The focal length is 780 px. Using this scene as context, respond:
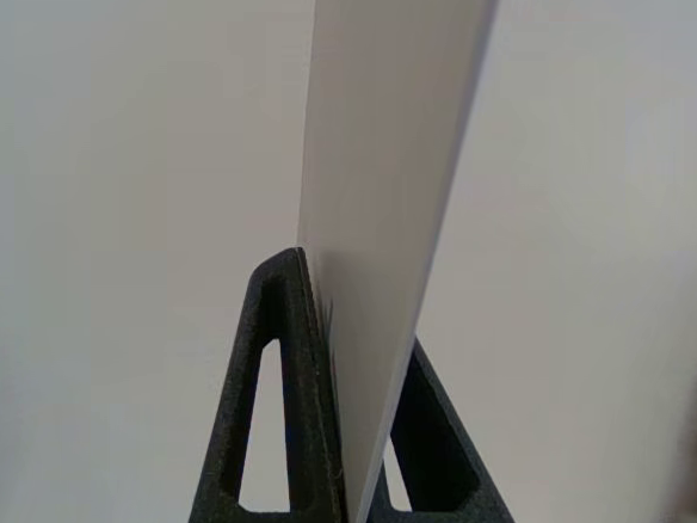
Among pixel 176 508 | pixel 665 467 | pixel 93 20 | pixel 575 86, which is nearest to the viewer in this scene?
pixel 93 20

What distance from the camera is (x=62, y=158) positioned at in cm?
17.7

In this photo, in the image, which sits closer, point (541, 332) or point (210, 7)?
point (210, 7)

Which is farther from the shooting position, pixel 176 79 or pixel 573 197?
pixel 573 197

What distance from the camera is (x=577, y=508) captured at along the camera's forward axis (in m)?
0.670

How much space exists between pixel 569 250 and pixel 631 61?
10.2 centimetres

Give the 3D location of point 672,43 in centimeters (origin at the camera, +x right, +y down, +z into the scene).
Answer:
(17.6, -12.0, 46.7)

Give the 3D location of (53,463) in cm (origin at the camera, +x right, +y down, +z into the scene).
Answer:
(-8.2, 5.6, 20.3)

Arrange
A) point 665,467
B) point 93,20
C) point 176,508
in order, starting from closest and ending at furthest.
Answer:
point 93,20
point 176,508
point 665,467

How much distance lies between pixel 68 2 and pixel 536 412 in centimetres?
41.1

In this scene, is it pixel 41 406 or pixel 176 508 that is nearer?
pixel 41 406

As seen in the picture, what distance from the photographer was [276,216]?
24.5cm

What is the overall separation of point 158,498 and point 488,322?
8.37 inches

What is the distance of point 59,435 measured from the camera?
201 millimetres

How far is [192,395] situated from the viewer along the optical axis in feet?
0.787

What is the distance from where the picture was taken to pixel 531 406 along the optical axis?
49.4 cm

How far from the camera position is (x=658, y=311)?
64.3 cm

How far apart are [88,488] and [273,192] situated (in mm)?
105

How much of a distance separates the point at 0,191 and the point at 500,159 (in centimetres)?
23.8

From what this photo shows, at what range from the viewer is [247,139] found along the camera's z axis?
0.224 m

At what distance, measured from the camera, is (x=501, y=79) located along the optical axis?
33.5 cm

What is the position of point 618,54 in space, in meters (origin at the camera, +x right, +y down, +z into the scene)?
(0.131, -0.102, 0.416)

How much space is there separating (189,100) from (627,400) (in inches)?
21.88
